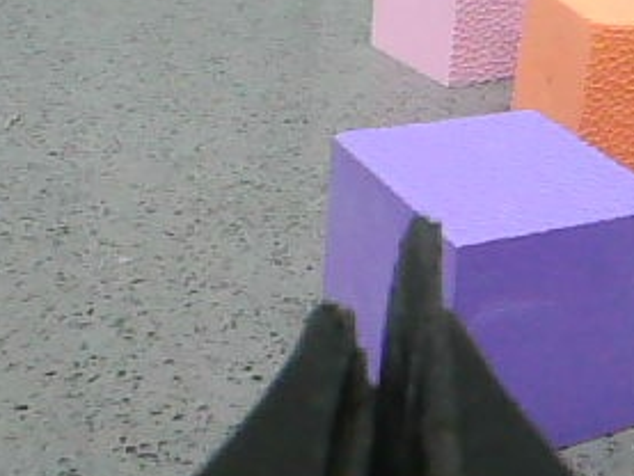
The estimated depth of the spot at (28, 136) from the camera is 40.8 centimeters.
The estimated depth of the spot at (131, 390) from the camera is 27.5 centimeters.
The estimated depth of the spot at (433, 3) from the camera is 47.5 centimeters.
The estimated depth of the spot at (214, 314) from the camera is 30.7 centimeters.
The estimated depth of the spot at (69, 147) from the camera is 40.1 centimeters.
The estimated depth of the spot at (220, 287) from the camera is 32.0 centimeters.
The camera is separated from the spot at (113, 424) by 26.4 centimeters.
